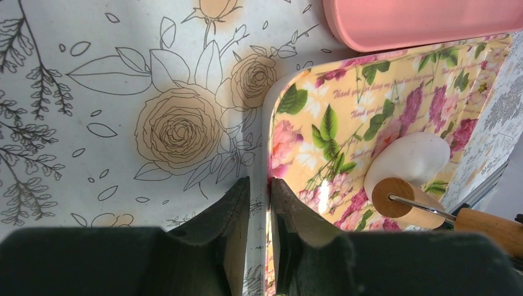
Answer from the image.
### To retreat from the smooth white dough, should a gripper at the image's centre head right or left in the picture? Answer in JSON.
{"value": "left"}

### Sweeping your eyes across the image from left to right, which do you reach first, the rolling pin or the wooden handle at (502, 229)? Answer in JSON.
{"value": "the rolling pin"}

### To stop the smooth white dough from being pushed sideways into the wooden handle, which side of the smooth white dough should a stopper go on, left or right, as the camera sees it? Answer in JSON.
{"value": "right"}

